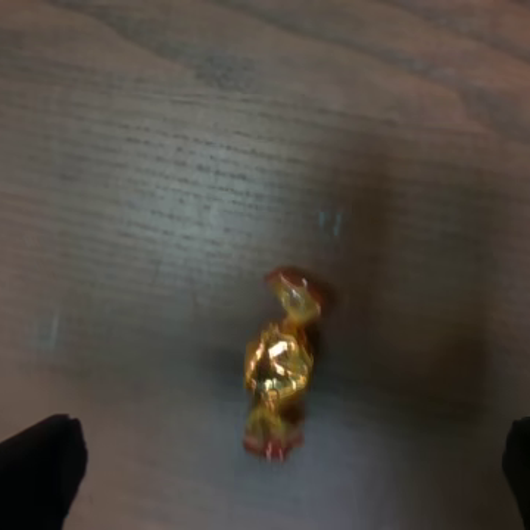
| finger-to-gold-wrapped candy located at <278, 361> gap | 4.4 centimetres |
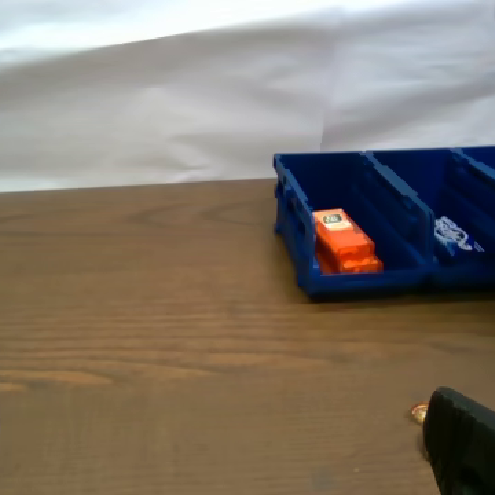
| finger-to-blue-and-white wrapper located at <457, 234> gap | 41.8 centimetres |
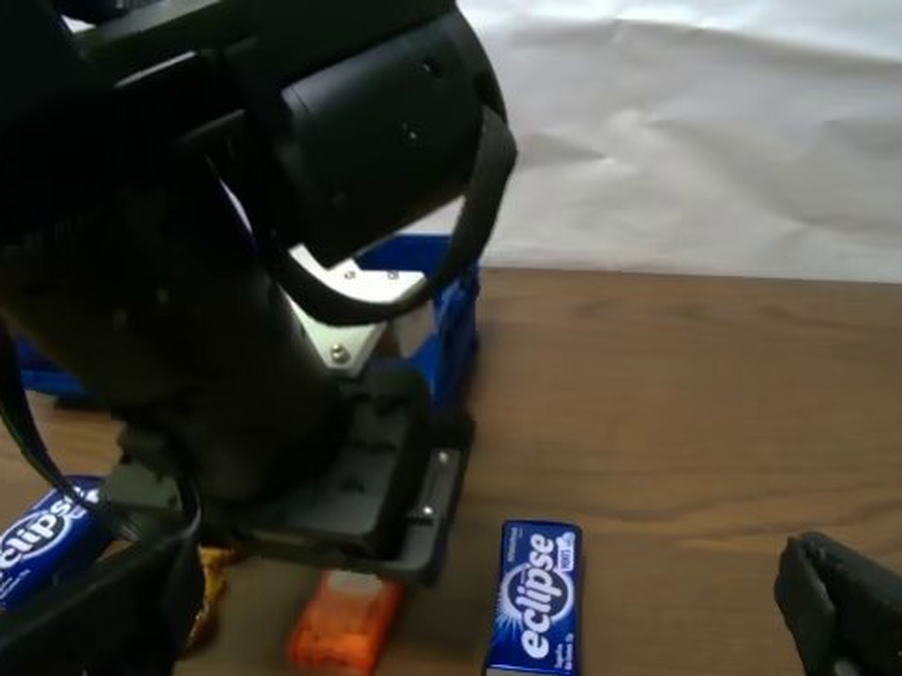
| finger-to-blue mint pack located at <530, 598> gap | 18.0 centimetres |
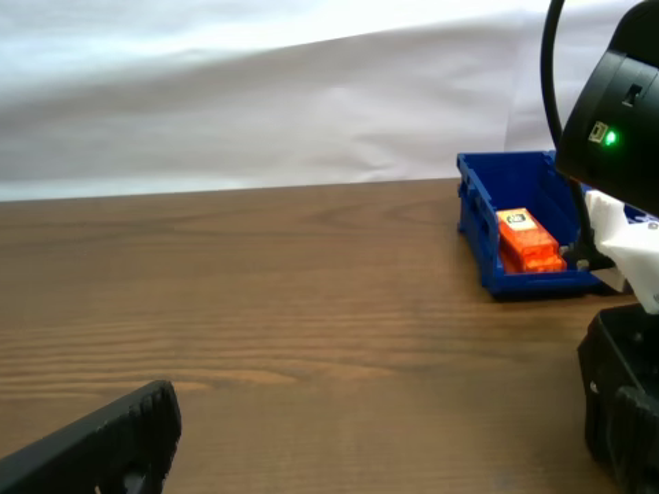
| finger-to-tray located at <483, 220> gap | 32.0 centimetres |
